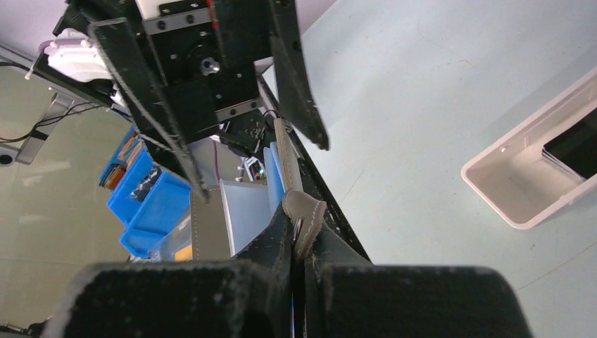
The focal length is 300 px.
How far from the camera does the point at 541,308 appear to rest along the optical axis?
0.34 m

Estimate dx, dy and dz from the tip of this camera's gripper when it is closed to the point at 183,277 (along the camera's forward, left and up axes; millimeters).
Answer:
(-116, 13, 5)

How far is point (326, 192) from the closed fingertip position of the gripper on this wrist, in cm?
41.3

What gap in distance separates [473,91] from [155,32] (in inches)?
17.68

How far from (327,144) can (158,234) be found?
66.4cm

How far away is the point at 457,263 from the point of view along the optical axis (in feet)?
1.31

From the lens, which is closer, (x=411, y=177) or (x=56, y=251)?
(x=411, y=177)

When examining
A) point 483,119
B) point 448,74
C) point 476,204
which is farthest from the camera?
point 448,74

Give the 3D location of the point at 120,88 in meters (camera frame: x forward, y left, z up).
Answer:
(0.193, 0.116, 0.053)

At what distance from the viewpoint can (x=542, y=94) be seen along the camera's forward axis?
409mm

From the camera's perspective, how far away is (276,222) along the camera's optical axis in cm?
11.1

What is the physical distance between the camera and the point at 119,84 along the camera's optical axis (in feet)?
0.63

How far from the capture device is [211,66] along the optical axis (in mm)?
244

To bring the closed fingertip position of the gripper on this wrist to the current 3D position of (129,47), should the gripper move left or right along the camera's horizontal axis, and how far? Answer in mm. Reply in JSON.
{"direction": "left", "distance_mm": 104}

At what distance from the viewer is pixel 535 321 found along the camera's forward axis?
1.110 feet

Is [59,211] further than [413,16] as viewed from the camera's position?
Yes

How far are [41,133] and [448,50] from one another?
895mm

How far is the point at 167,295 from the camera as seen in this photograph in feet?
0.11

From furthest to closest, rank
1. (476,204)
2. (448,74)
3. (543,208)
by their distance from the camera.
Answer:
(448,74) > (476,204) > (543,208)

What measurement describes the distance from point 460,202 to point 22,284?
1.78 metres

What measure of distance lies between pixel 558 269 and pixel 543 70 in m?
0.27

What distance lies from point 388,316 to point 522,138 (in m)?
0.43

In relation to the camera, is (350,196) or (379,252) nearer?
(379,252)

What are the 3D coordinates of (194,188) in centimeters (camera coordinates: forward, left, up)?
(18.8, 6.6, -1.1)

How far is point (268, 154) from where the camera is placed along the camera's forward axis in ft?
0.54

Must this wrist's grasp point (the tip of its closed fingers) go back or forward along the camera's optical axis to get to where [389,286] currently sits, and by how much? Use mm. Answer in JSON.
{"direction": "back", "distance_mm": 117}

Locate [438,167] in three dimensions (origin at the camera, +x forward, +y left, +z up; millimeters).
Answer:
(457, -209, 5)
